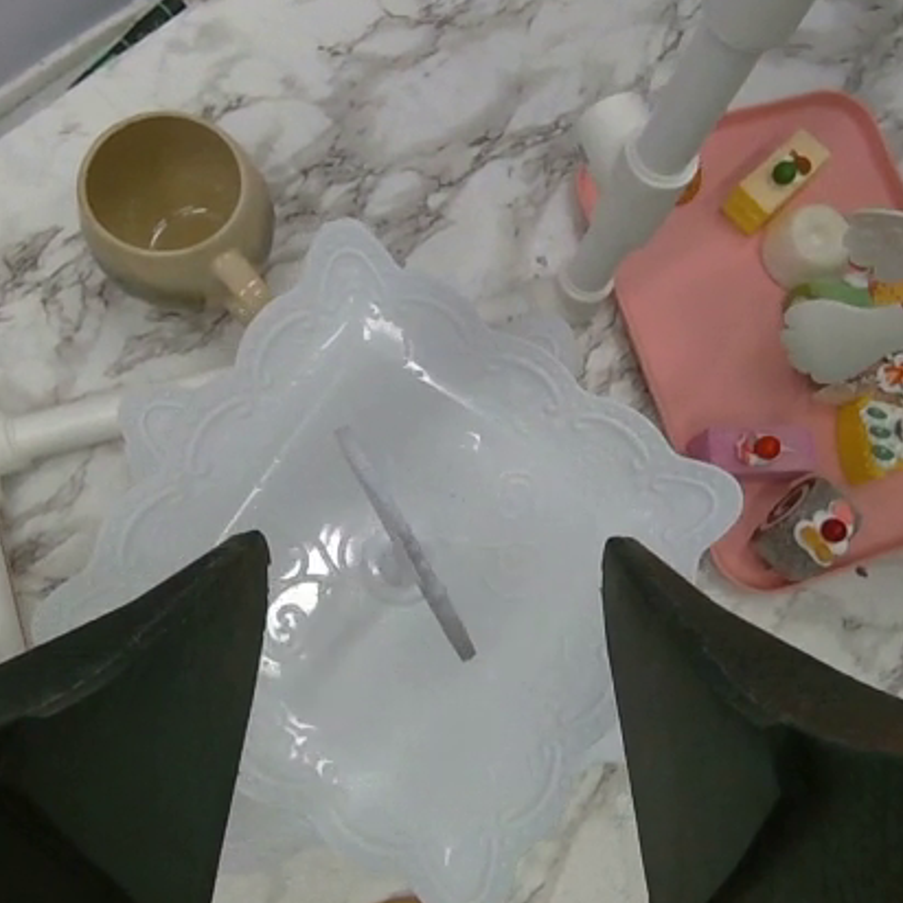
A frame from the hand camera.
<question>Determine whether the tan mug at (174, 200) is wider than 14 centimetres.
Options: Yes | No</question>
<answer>No</answer>
